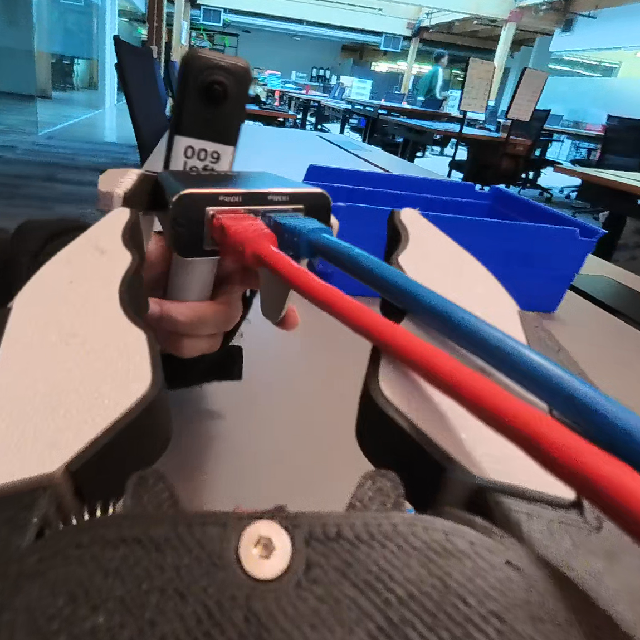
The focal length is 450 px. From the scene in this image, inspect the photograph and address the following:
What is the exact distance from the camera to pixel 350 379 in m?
0.360

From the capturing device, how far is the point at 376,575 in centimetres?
5.5

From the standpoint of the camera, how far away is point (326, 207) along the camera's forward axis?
6.63 inches

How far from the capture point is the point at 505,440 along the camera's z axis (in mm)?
74

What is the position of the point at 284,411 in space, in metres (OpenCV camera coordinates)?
(-0.027, 0.057, 0.313)

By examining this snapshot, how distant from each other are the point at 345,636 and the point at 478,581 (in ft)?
0.051

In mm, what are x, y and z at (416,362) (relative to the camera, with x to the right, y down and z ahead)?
(15, 6, 79)

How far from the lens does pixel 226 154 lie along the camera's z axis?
0.883 ft

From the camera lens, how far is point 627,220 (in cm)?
260.2

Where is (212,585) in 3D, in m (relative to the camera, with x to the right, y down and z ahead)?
(-0.012, 0.027, 0.052)

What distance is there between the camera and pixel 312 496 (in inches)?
10.30

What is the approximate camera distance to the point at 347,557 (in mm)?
56

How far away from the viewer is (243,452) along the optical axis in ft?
0.906
